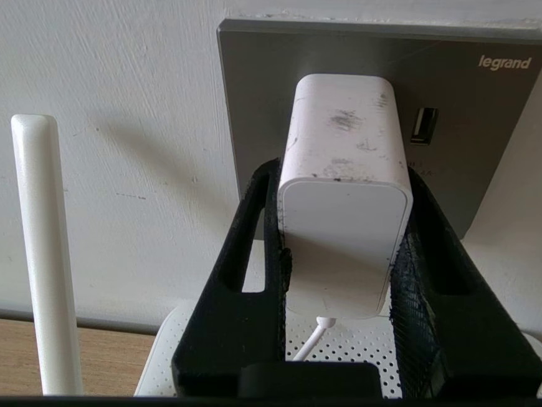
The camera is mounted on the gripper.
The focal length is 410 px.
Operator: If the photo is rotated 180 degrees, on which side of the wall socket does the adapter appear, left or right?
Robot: right
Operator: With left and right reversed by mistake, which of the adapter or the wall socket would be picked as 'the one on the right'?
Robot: the adapter
